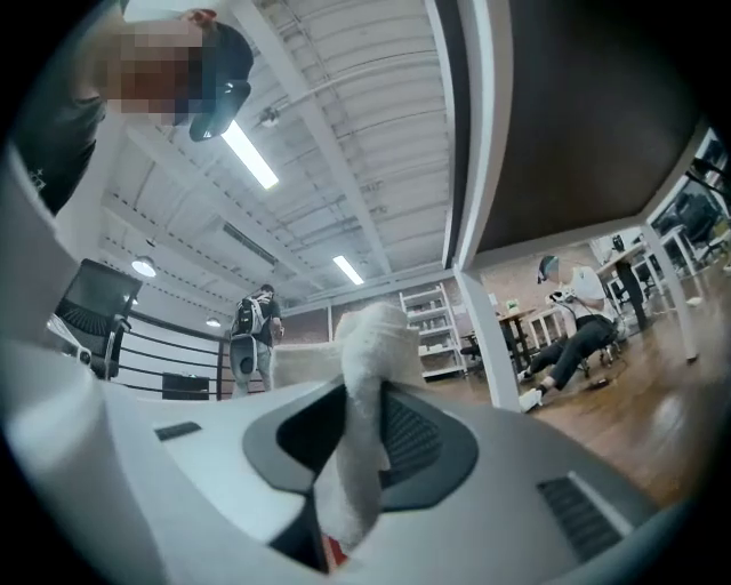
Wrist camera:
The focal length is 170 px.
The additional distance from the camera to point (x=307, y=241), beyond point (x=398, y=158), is 132 cm.
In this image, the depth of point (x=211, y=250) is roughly 300 cm.
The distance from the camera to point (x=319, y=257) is 389 cm.
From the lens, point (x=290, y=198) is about 240 cm away.
